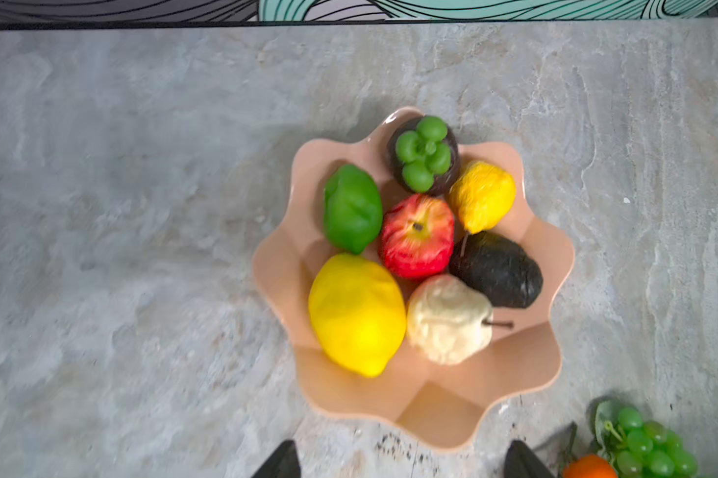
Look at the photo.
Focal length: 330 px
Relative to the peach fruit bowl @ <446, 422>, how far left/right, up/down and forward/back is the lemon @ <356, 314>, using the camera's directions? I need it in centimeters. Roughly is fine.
left 6cm, up 7cm, back 2cm
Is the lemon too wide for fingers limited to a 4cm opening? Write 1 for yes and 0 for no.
1
